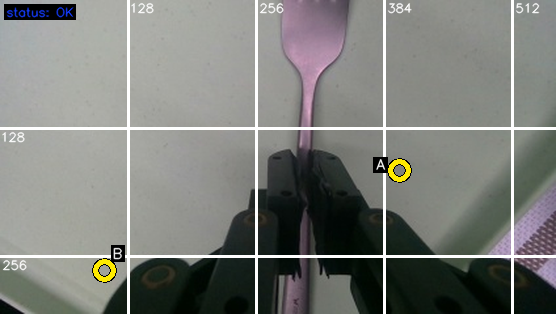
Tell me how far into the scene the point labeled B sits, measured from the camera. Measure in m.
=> ~0.142 meters.
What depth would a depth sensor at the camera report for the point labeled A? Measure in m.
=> ~0.114 meters.
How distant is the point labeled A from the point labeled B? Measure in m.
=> ~0.148 meters.
